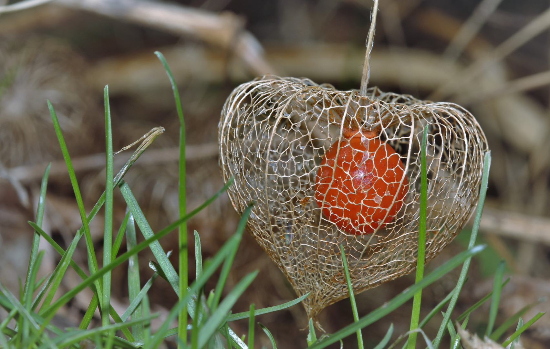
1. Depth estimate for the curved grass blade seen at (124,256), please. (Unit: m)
The curved grass blade seen at (124,256) sits about 0.073 meters away.
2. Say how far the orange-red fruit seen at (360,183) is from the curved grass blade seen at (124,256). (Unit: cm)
Straight line: 3.8 centimeters.
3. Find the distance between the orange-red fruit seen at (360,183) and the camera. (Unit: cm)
The depth is 8.7 centimeters.
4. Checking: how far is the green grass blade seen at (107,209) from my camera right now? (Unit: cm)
About 8.2 centimeters from the camera.
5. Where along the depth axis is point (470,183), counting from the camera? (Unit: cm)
Point (470,183) sits about 8.8 centimeters away.
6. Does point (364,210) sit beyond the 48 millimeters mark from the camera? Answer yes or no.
Yes
